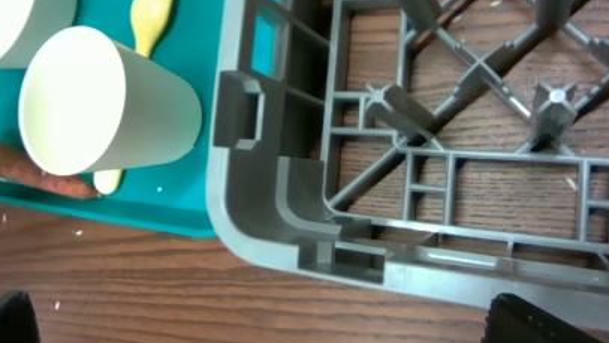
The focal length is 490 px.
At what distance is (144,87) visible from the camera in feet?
0.789

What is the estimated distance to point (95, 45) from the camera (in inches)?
9.21

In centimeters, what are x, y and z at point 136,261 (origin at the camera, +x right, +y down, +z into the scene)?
(-11.4, 6.1, 32.5)

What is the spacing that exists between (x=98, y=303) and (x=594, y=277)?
0.301 m

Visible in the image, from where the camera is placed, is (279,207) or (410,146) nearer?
(279,207)

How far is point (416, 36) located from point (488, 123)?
55 millimetres

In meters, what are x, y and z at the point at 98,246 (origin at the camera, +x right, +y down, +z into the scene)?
(-0.149, 0.054, 0.340)

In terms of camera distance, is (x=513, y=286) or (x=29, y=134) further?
(x=29, y=134)

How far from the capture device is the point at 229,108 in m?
0.190

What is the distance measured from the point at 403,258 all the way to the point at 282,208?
6.8 centimetres

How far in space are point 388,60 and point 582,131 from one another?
0.096m

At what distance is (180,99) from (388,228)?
0.451 feet

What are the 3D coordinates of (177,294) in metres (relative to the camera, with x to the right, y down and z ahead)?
(-0.082, 0.079, 0.311)

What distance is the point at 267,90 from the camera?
0.202 metres

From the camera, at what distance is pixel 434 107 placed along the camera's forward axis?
9.87 inches

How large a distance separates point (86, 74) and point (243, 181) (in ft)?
0.372

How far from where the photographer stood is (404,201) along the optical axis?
0.243 m

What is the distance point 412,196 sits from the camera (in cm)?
24.4

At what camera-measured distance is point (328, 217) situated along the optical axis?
0.798 feet

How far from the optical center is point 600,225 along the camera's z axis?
218 millimetres

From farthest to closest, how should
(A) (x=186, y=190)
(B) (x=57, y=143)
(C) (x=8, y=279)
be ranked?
(C) (x=8, y=279) > (A) (x=186, y=190) > (B) (x=57, y=143)

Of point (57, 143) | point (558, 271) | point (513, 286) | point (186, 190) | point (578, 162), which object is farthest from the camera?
point (186, 190)

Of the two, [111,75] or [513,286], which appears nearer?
[513,286]
